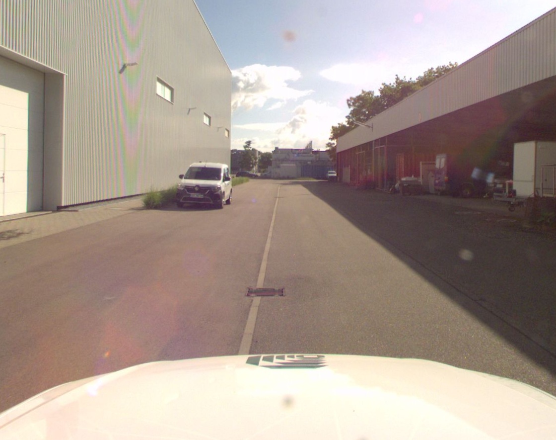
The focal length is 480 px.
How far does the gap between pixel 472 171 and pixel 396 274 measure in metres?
19.1

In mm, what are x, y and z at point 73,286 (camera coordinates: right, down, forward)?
(-2659, 825, 6370)

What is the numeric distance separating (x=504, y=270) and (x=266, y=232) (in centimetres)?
640

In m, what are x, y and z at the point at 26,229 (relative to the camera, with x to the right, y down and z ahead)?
(-5.87, 0.19, 11.29)

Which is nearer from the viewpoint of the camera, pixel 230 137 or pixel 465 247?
pixel 465 247

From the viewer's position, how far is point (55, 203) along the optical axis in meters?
15.6

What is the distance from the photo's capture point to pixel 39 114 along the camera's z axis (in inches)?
596

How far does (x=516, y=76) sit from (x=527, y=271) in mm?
9676

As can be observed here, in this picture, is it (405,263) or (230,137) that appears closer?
(405,263)

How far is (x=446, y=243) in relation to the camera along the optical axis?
9716 millimetres

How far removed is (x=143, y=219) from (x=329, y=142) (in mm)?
62429

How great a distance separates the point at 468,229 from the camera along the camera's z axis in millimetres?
11821

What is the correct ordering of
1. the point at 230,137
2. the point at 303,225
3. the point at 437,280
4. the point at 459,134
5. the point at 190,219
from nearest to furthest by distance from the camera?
the point at 437,280 → the point at 303,225 → the point at 190,219 → the point at 459,134 → the point at 230,137

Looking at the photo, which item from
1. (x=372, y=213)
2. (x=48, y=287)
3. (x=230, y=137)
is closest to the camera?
(x=48, y=287)

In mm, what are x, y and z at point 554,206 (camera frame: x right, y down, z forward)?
(6584, -337, 11495)

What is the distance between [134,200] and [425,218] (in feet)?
42.7

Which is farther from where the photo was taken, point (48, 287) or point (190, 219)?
point (190, 219)

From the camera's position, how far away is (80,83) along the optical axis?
16.5m

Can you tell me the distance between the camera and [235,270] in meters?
7.74

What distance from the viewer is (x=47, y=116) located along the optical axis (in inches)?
604

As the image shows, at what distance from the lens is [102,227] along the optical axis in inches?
474

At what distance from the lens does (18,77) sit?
45.1 ft

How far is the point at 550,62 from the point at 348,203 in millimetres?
10963
